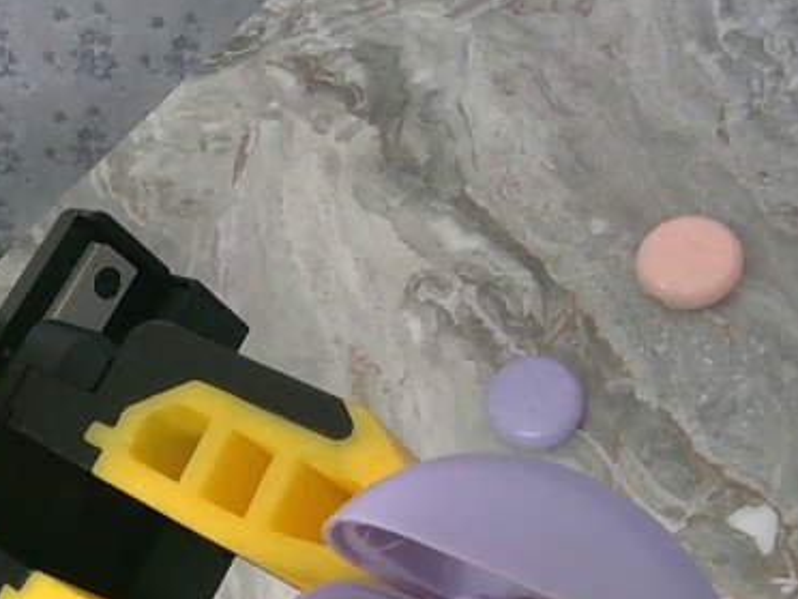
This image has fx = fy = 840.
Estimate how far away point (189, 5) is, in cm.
72.2
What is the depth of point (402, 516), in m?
0.088
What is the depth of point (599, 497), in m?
0.088
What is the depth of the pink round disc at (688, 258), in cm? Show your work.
Actual size: about 4.7 cm
Edge pixels: (688, 217), (688, 308)
Size in pixels = 308 - 217 = 91 px
Distance from the camera = focal length * actual size / size in pixels = 840 * 4.7 / 91 = 43.4 cm
